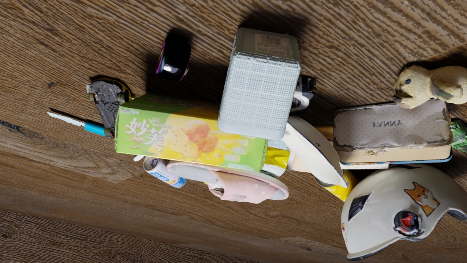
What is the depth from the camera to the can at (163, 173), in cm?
89.0
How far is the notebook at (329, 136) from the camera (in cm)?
67.4
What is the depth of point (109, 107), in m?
0.592
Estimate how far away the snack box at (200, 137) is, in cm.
53.0
